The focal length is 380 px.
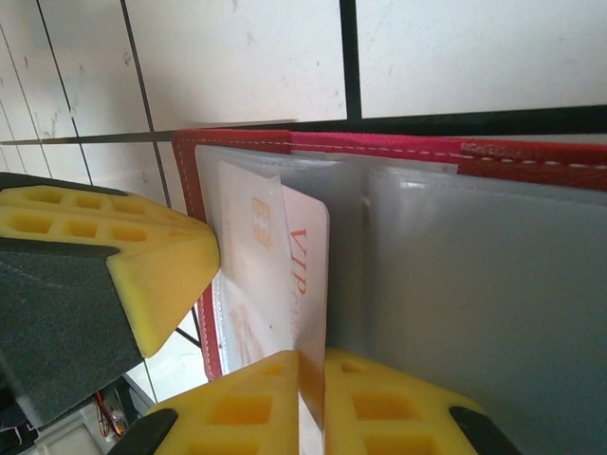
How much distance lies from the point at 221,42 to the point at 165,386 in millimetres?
227

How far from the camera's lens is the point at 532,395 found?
0.064 m

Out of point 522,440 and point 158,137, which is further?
point 158,137

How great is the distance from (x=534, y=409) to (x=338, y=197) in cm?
5.3

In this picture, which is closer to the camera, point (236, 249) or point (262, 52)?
point (262, 52)

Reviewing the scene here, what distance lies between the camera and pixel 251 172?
0.320ft

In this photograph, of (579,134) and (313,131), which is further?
(313,131)

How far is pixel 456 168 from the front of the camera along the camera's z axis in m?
0.063

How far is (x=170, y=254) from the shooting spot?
0.347ft

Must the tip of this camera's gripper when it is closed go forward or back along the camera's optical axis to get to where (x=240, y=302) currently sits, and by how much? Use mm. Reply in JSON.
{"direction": "forward", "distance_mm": 27}

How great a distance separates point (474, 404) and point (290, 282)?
46 mm

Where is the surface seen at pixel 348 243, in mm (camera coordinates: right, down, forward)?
(10, 3, 82)

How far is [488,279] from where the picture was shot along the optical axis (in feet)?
0.204

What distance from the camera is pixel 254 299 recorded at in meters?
0.110

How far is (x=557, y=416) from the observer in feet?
0.205

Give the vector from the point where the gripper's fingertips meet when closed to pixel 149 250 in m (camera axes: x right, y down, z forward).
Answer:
(-0.043, -0.029, 0.007)

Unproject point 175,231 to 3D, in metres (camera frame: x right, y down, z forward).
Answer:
(-0.039, 0.000, 0.115)

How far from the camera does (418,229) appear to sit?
2.71 inches

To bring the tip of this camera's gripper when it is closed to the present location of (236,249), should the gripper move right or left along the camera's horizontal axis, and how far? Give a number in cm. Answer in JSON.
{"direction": "left", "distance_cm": 2.2}

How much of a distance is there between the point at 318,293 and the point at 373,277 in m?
0.013

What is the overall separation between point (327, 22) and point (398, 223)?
0.146 ft

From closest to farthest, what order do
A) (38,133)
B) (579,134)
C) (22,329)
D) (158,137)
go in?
(579,134) < (22,329) < (158,137) < (38,133)

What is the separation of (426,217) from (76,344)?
0.092 meters

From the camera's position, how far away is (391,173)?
71 millimetres

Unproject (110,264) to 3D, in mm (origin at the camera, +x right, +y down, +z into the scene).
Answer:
(-47, 8, 92)

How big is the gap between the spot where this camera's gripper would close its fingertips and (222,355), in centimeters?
6.5

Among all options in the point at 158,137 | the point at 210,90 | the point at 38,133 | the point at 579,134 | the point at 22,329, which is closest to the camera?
the point at 579,134
